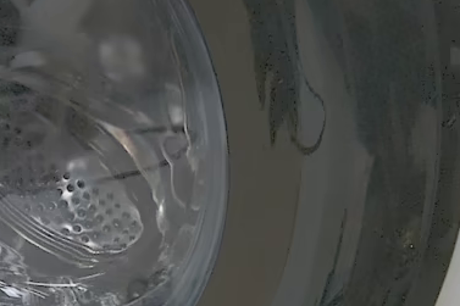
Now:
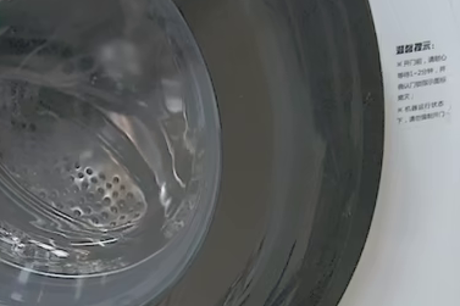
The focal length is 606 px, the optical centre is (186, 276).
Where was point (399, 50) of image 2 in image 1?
out of view
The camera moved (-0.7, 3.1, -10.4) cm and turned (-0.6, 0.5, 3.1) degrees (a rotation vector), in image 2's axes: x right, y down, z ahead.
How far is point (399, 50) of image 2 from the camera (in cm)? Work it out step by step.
Match in image 1: out of view, so can't triangulate
Estimated depth: about 33.6 cm
